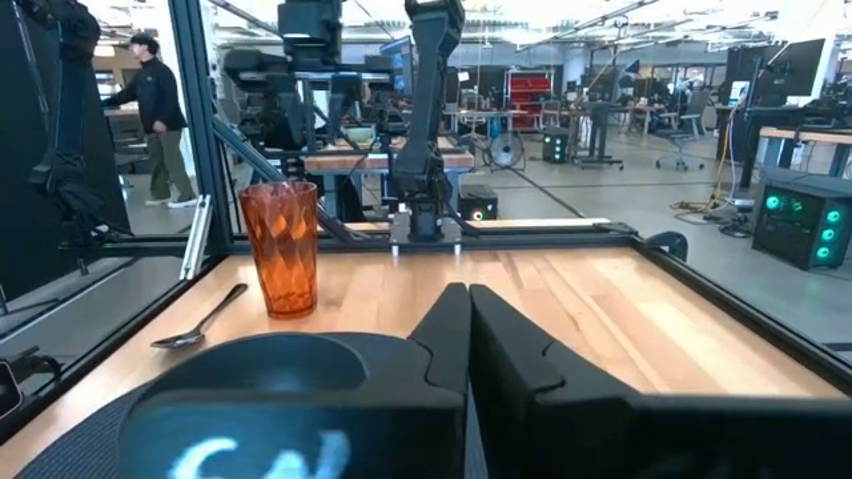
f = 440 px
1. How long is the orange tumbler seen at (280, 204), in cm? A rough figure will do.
17 centimeters
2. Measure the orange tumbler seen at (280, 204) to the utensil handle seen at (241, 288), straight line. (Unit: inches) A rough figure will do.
7 inches
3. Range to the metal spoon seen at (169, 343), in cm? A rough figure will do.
47 centimeters
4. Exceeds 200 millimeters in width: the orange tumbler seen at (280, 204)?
no
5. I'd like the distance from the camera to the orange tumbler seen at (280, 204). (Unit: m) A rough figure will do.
0.50 meters
